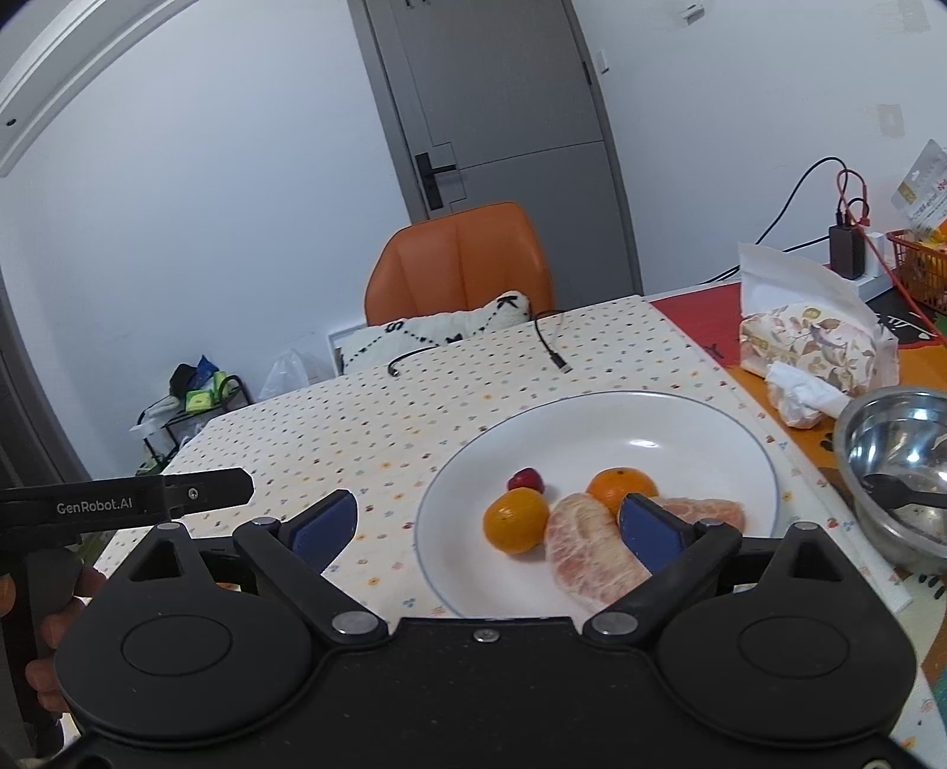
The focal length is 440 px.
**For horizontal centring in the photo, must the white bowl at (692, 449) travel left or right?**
Left

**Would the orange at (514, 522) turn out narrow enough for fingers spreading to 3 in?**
Yes

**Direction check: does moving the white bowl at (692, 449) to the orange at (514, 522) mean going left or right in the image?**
Left

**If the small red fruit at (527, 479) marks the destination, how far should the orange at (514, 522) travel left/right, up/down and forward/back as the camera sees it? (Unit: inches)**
Right 0.4 in, up 0.6 in, forward 1.6 in

